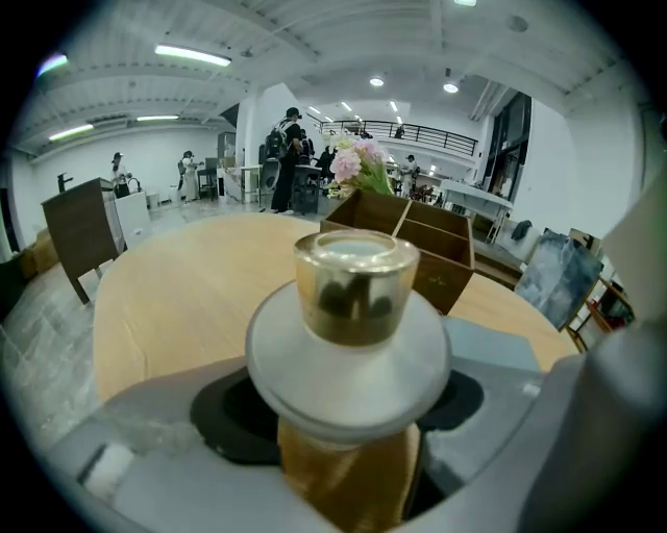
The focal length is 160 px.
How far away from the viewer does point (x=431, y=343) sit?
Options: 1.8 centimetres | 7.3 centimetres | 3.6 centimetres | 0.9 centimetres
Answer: 7.3 centimetres
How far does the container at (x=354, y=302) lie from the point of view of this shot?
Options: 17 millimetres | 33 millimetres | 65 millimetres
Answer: 65 millimetres
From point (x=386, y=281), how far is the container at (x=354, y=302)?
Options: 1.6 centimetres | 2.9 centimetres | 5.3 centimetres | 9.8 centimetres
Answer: 1.6 centimetres
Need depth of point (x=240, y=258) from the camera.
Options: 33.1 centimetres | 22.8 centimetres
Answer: 22.8 centimetres
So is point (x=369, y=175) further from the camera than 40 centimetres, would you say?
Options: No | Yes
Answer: No
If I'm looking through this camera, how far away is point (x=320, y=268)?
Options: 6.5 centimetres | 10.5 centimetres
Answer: 6.5 centimetres
